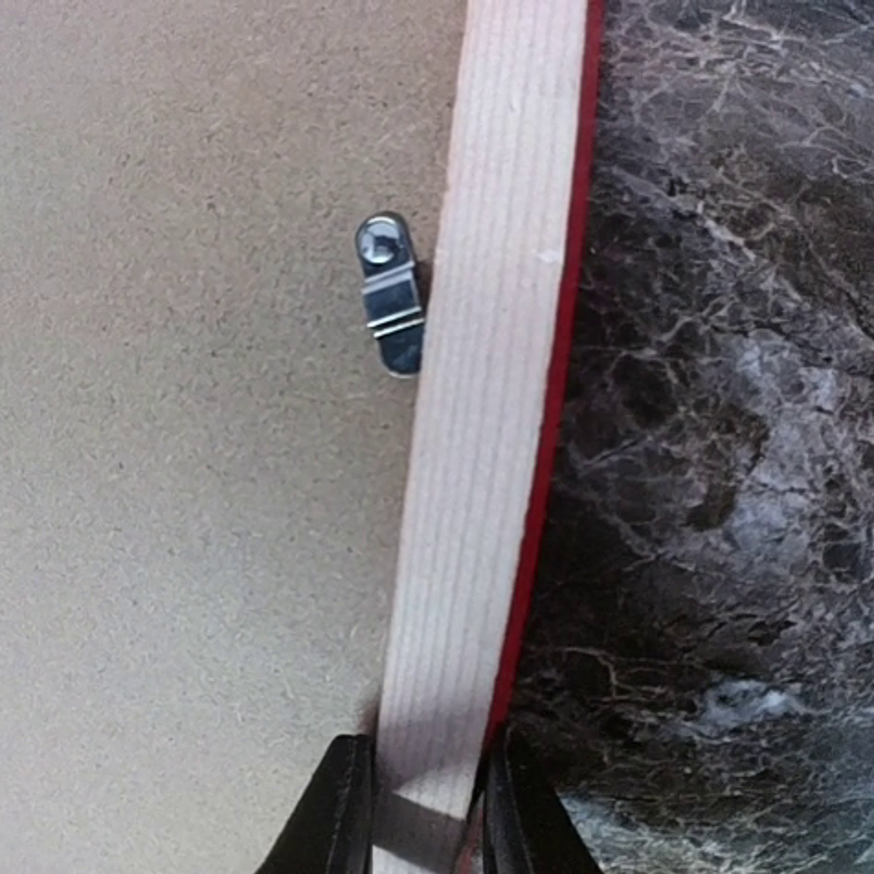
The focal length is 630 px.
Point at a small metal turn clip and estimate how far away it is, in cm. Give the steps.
Location: (395, 313)
Edge pixels: (377, 215), (406, 375)
Size in the image = sqrt((406 - 377)**2 + (375 - 215)**2) = 163 px
Real size ~ 2.4 cm
Distance = focal length * real size / size in the image = 630 * 2.4 / 163 = 9.3 cm
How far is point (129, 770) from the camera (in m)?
0.120
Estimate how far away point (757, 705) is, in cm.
8.6
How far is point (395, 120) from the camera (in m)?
0.088
